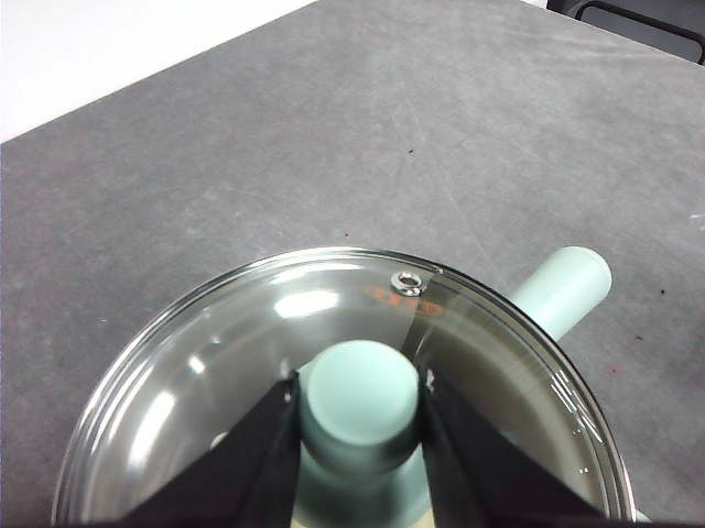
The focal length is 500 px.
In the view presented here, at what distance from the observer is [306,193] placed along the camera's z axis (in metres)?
0.43

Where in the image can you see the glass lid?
(275,341)

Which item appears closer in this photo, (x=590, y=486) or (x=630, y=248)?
(x=590, y=486)

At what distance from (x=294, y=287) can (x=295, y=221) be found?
0.769ft

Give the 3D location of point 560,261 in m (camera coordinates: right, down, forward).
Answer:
(0.096, -0.002, 0.241)

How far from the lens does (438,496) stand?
0.10m

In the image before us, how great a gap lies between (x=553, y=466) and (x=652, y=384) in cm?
22.3

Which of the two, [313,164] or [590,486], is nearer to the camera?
[590,486]

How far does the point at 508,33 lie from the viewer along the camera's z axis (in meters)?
0.62

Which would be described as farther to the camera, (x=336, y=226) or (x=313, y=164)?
(x=313, y=164)

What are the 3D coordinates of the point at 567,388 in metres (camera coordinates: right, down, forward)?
(0.067, 0.040, 0.162)

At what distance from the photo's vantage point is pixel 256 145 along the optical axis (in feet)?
1.55

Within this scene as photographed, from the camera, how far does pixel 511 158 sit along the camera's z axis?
0.47 metres

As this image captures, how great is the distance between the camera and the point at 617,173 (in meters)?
0.46

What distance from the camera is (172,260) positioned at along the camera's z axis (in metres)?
0.38

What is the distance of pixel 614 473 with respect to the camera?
14.8 cm

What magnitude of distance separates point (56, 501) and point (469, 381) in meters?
0.13

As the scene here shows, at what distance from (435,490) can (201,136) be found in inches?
17.55
